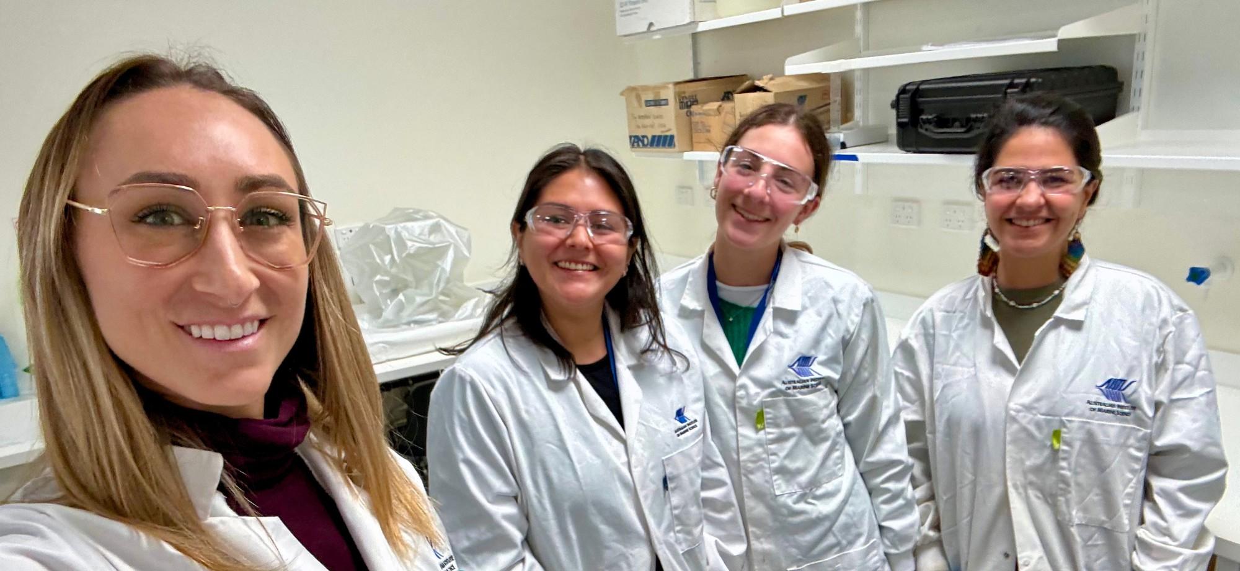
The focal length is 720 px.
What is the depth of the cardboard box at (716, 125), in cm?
275.0
